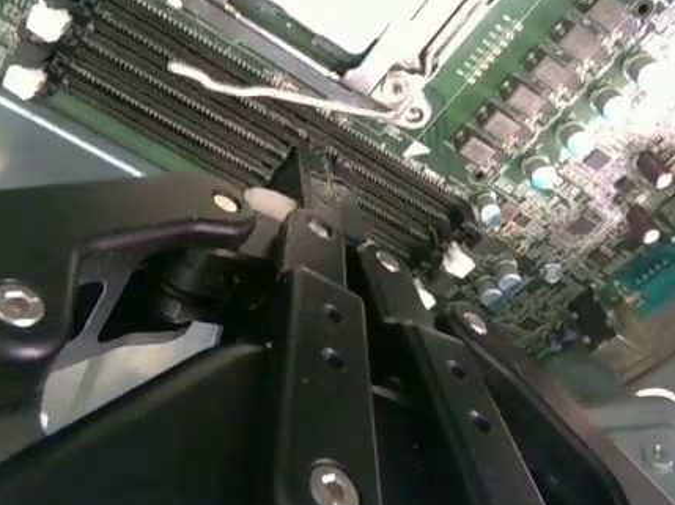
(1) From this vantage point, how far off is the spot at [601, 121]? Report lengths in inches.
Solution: 7.8 inches.
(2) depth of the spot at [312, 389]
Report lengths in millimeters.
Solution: 76 millimeters.
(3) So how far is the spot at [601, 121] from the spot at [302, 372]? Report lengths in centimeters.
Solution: 15.8 centimeters.
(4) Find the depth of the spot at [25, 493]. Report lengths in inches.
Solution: 2.1 inches.
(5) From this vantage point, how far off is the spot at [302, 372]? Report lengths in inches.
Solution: 3.1 inches.
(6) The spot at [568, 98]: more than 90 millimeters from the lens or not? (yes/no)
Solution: Yes.
